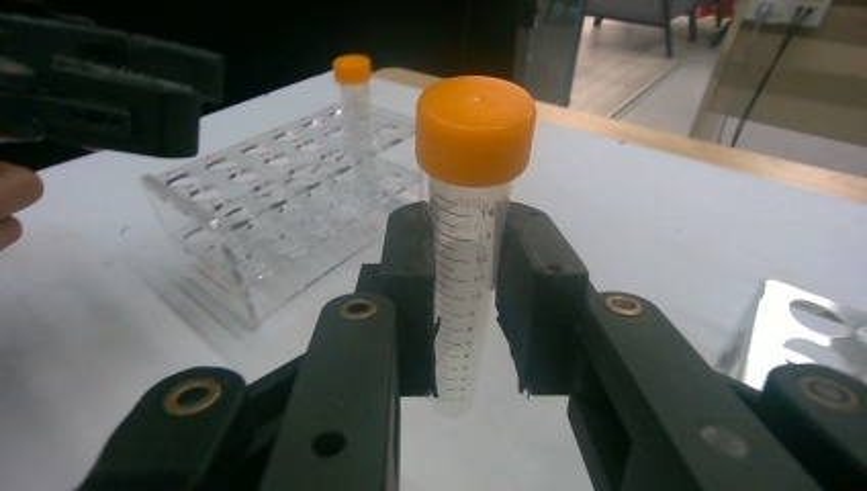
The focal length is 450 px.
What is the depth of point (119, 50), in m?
0.19
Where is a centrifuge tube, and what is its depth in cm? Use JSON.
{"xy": [350, 66], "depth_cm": 24.9}
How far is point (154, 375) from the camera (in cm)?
23.3
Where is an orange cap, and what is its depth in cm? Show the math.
Pixel: (473, 109)
Opposite edges: (418, 129), (533, 134)
Apparent size = sqrt((533 - 418)^2 + (134 - 129)^2) = 115 px
Actual size: about 1.9 cm
Depth = focal length * actual size / apparent size = 450 * 1.9 / 115 = 7.4 cm
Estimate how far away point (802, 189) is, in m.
0.37
